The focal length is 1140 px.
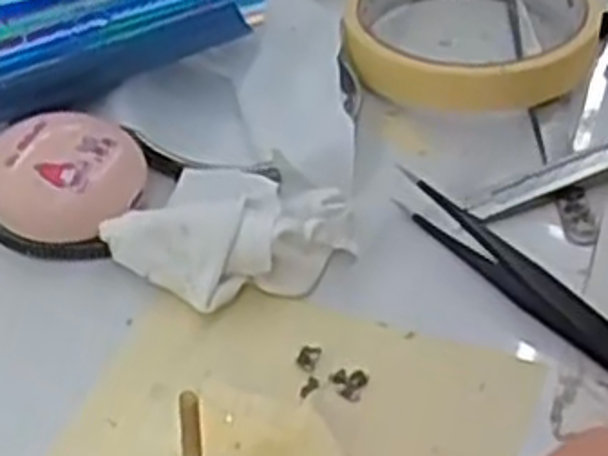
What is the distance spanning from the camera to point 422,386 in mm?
310

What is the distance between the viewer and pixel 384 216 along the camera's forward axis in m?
0.356

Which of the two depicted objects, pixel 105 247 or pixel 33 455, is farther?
pixel 105 247

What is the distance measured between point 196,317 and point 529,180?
0.118m

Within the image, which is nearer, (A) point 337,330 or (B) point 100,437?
(B) point 100,437

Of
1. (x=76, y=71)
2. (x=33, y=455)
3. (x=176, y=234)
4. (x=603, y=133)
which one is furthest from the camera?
(x=603, y=133)

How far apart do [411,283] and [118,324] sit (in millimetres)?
87

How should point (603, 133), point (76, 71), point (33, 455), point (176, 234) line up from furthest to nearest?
point (603, 133), point (76, 71), point (176, 234), point (33, 455)

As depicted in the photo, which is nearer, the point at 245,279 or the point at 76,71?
the point at 245,279

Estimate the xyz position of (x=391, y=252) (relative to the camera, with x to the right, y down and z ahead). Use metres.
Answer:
(0.026, 0.007, 0.344)

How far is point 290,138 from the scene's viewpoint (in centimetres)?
37.2

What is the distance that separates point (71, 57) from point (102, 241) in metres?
0.066

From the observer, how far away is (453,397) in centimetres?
30.9

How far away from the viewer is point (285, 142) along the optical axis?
37.2cm

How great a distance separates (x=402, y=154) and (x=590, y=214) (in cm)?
6.4

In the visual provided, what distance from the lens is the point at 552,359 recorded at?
1.046 feet

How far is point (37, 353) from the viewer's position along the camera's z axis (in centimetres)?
31.3

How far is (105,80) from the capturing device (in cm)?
37.6

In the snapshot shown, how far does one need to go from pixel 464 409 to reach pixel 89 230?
120 mm

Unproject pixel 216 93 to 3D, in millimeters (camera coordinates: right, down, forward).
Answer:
(-30, -46, 392)

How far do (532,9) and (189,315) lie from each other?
19.8 cm

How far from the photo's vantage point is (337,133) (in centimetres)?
37.5

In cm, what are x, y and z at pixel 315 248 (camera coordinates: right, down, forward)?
(0.3, 0.6, 33.1)
